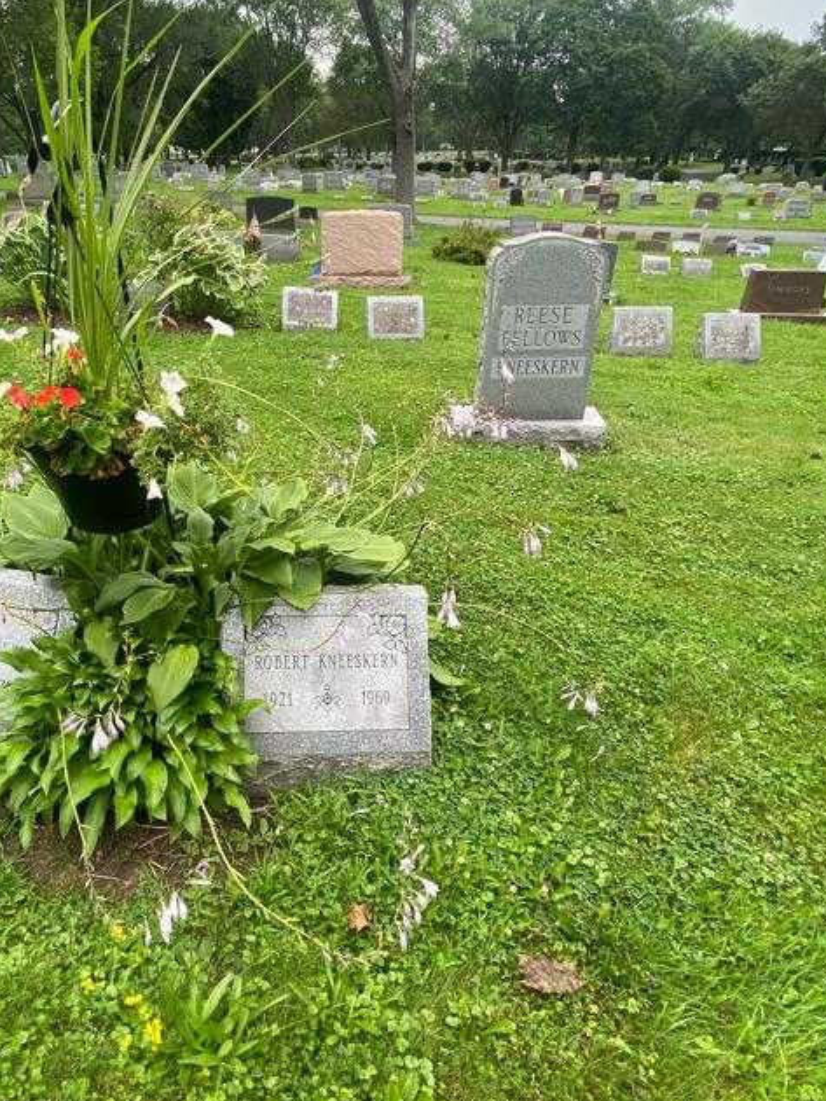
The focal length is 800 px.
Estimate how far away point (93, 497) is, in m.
2.17
